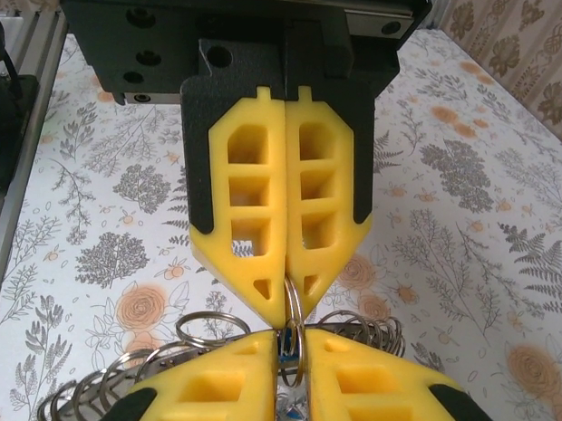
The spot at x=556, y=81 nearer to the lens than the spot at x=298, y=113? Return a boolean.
false
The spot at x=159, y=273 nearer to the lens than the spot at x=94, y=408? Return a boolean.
false
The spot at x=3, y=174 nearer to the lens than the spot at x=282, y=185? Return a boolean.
false
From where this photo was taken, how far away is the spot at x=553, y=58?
~0.549 meters
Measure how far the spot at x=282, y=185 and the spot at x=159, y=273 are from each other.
~0.263 meters
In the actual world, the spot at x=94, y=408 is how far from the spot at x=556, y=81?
~0.728 meters
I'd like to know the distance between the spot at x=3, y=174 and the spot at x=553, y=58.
~0.768 meters
